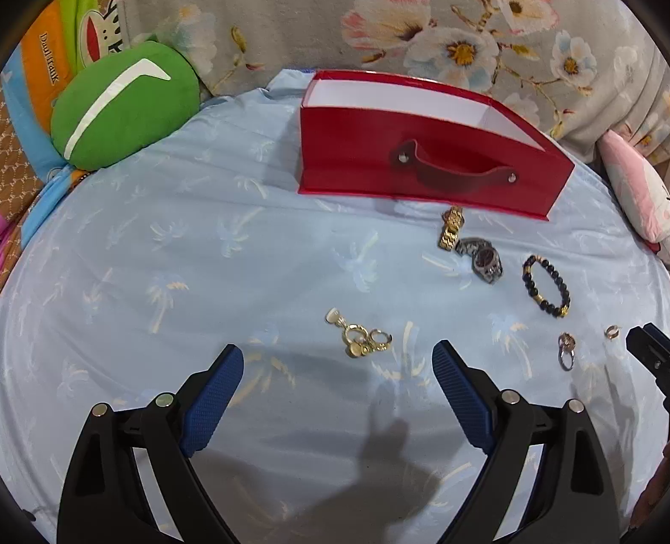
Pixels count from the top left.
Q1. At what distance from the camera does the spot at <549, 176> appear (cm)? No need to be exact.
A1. ~21cm.

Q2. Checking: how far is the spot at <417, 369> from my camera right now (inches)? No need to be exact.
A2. ~6in.

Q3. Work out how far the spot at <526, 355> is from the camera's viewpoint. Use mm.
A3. ~147mm.

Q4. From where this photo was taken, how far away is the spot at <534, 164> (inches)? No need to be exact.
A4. ~8in.

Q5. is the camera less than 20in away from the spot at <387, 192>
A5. Yes.

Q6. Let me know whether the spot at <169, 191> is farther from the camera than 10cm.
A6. Yes.

